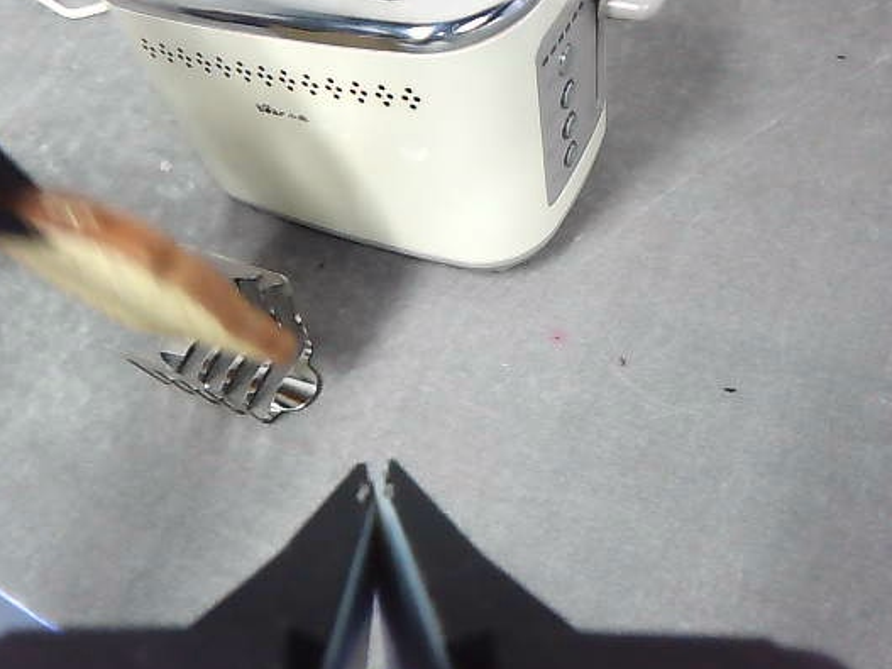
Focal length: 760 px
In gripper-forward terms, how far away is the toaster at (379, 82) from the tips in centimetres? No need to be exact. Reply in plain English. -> The toaster at (379, 82) lies ahead of the gripper tips, along the gripper axis, by 26cm.
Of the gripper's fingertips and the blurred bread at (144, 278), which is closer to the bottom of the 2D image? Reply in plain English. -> The gripper's fingertips are closer to the bottom edge than the blurred bread at (144, 278).
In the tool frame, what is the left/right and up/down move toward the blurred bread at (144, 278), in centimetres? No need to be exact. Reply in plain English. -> The in-plane displacement from the gripper axis to the blurred bread at (144, 278) amounts to 10cm left and 2cm down.
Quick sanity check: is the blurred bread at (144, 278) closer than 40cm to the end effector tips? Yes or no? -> yes
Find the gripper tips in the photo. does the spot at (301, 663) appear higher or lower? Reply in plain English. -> The spot at (301, 663) is lower in the photo.
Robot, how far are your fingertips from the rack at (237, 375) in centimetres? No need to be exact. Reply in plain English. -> The rack at (237, 375) sits 36cm from the gripper's fingertips.
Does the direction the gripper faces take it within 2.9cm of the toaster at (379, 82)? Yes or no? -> no
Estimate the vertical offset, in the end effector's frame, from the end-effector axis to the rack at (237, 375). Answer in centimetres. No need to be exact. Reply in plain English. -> In the gripper frame, the vertical correction needed to align with the rack at (237, 375) is 12cm down.
